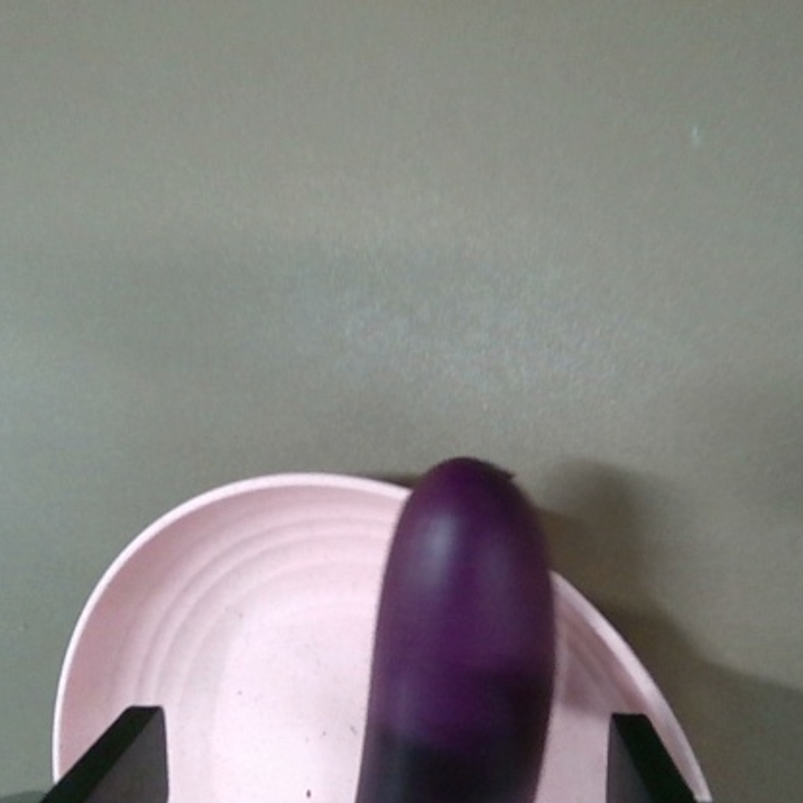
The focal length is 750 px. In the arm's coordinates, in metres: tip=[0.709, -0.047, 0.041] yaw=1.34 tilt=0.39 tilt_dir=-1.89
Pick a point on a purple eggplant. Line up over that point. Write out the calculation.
Purple eggplant: pixel (459, 678)
Going straight down, the gripper lands at: (388, 756)
Offset right in the picture: about 0.023 m
Offset up in the picture: about 0.025 m
Picture right, in the arm's axes = (cos(yaw), sin(yaw)) = (cos(1.34), sin(1.34)) = (0.229, 0.973)
Picture up, in the arm's axes = (-sin(yaw), cos(yaw)) = (-0.973, 0.229)
Move = offset right * picture right + offset up * picture up = 0.023 * (0.229, 0.973) + 0.025 * (-0.973, 0.229) = (-0.019, 0.028) m
Goal = tip + move = (0.709, -0.047) + (-0.019, 0.028) = (0.690, -0.019) m
Length of the move = sqrt((-0.019)^2 + 0.028^2) = 0.034 m
Lined up before the move (within 0.02 m)? 0.034 >= 0.02, so no
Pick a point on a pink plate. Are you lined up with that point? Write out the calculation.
Pink plate: pixel (238, 660)
Going straight down, the gripper lands at: (388, 756)
Offset right in the picture: about -0.068 m
Offset up in the picture: about 0.004 m
Picture right, in the arm's axes = (cos(yaw), sin(yaw)) = (cos(1.34), sin(1.34)) = (0.229, 0.973)
Picture up, in the arm's axes = (-sin(yaw), cos(yaw)) = (-0.973, 0.229)
Move = offset right * picture right + offset up * picture up = -0.068 * (0.229, 0.973) + 0.004 * (-0.973, 0.229) = (-0.019, -0.065) m
Goal = tip + move = (0.709, -0.047) + (-0.019, -0.065) = (0.690, -0.112) m
Length of the move = sqrt((-0.019)^2 + (-0.065)^2) = 0.068 m
Lined up (within 0.02 m)? 0.068 >= 0.02, so no
